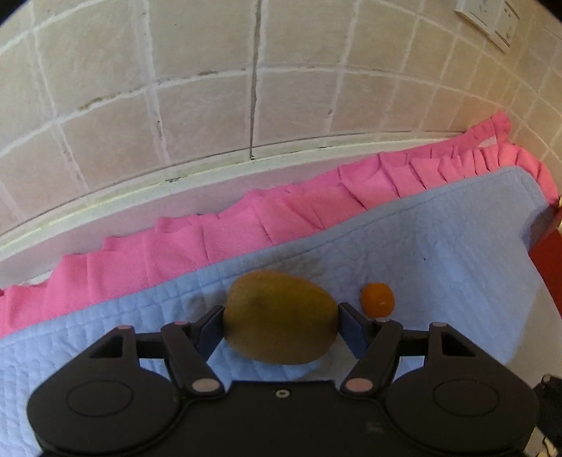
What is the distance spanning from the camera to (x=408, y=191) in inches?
10.34

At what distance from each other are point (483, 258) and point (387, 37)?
0.241 m

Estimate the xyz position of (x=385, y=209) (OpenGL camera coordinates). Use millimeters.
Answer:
(100, 19, -236)

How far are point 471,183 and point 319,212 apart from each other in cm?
24.7

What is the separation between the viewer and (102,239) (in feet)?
0.637

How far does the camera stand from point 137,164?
18.4 cm

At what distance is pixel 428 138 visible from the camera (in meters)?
0.307

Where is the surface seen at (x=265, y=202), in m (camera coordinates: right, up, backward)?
(-0.013, 0.022, -0.224)

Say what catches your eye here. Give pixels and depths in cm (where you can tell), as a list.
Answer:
- brown kiwi [279, 316]: 12.3 cm
- small orange kumquat [378, 299]: 16.8 cm
- pink ruffled cloth [210, 231]: 20.1 cm
- tiled wall [245, 87]: 17.7 cm
- wall socket [488, 20]
- blue quilted mat [439, 253]: 21.6 cm

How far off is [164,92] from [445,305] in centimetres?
27.4

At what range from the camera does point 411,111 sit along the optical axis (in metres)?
0.264

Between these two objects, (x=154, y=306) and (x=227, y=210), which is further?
(x=227, y=210)

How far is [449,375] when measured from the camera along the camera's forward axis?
0.053 metres

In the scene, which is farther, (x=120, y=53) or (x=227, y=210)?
(x=227, y=210)

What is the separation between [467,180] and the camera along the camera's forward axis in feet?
0.977

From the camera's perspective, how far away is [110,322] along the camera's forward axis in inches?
5.70

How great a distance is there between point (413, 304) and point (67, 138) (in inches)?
11.50

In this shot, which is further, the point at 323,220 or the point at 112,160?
the point at 323,220
